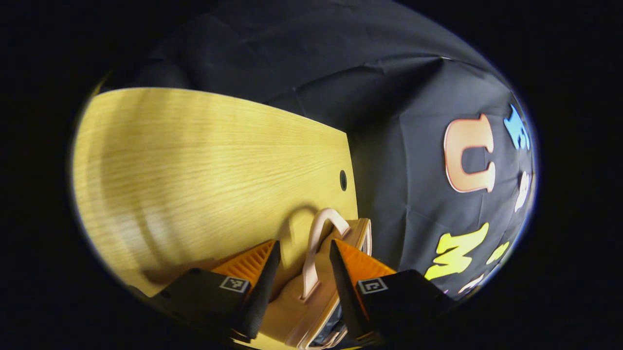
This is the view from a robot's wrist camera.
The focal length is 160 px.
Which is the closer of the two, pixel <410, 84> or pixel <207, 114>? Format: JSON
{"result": "pixel <207, 114>"}
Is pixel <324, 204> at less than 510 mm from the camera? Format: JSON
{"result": true}
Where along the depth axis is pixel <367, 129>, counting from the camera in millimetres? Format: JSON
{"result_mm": 405}
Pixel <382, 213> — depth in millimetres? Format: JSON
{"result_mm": 429}
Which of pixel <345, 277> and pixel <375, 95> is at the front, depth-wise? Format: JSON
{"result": "pixel <345, 277>"}
